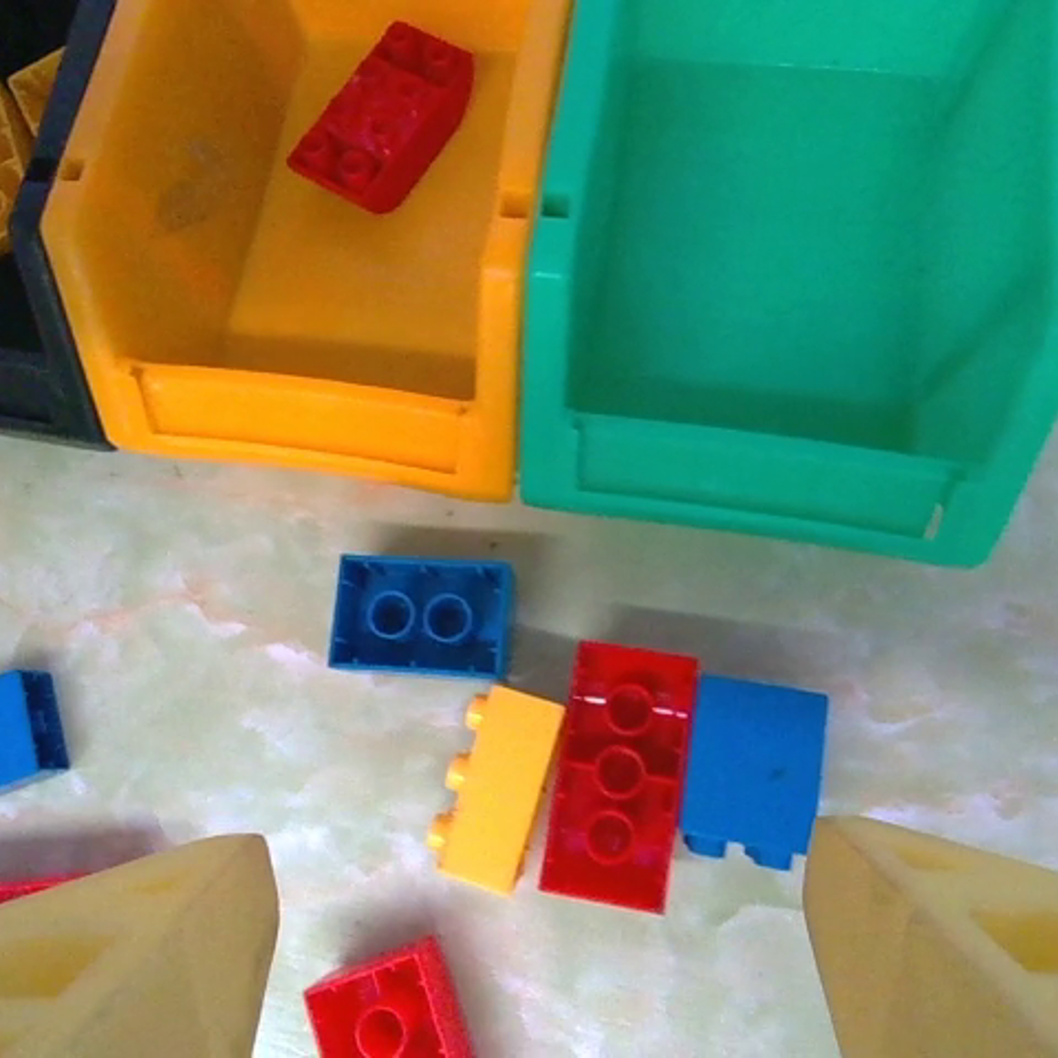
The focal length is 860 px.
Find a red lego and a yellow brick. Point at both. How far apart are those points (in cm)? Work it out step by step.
Red lego: at (400, 104), depth ≈ 27.4 cm
Yellow brick: at (479, 838), depth ≈ 21.0 cm
Offset across the image ≈ 21.4 cm
Depth offset = 27.4 - 21.0 = 6.4 cm
Distance = sqrt(offset across the image^2 + depth offset^2) = sqrt(21.4^2 + 6.4^2) = 22.3 cm
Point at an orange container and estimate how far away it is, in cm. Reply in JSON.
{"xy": [263, 320], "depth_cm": 28.2}
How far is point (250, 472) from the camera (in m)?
0.28
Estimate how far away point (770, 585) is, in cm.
24.8
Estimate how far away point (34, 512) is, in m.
0.28
